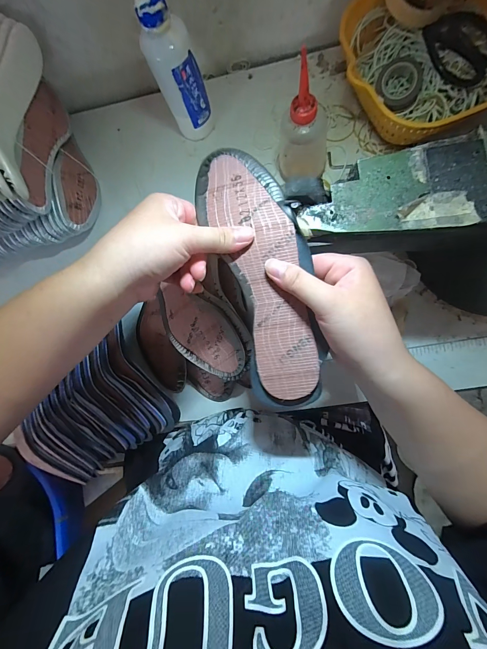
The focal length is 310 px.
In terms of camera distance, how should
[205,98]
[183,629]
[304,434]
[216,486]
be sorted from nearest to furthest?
[183,629], [216,486], [304,434], [205,98]

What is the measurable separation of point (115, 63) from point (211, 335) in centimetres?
41.8

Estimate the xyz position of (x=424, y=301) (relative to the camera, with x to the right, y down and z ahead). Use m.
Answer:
(0.246, -0.031, 0.416)

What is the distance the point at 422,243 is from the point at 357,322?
0.26m

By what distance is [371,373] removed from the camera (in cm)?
23.3

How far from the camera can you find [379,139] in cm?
42.8

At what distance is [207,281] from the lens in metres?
0.41

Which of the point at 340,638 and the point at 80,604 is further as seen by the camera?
the point at 80,604

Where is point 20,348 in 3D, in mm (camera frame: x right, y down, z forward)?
(-145, 16, 199)

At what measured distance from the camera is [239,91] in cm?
46.5

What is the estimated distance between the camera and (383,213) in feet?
0.83

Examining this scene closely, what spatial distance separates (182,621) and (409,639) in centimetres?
11.6

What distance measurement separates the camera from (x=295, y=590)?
0.609 feet

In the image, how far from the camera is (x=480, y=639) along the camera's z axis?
153 mm

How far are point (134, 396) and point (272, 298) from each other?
0.25 metres

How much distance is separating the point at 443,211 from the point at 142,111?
1.512ft

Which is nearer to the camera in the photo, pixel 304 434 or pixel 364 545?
pixel 364 545

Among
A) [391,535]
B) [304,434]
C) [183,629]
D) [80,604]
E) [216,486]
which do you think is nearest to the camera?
[183,629]

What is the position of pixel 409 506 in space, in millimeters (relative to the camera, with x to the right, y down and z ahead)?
(156, 171, 288)

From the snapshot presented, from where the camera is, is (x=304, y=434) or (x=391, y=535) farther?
(x=304, y=434)

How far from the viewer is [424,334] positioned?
41.3cm

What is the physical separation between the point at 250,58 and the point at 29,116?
32.0 cm

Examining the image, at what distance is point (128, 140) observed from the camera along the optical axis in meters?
0.48
